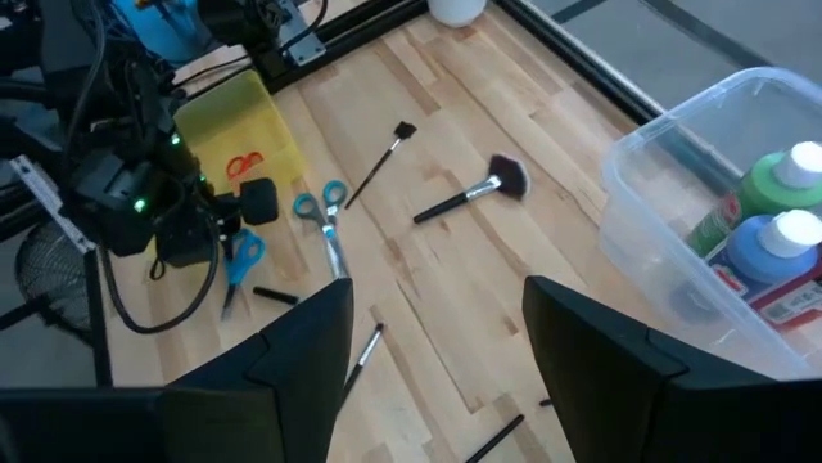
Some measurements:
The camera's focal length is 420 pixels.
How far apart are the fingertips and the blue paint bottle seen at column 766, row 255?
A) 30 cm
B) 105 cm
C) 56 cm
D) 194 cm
A) 30 cm
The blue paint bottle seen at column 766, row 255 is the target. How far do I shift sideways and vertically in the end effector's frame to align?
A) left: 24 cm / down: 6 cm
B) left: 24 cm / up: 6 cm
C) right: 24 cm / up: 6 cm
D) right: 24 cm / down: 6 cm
D) right: 24 cm / down: 6 cm
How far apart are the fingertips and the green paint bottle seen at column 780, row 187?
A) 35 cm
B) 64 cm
A) 35 cm
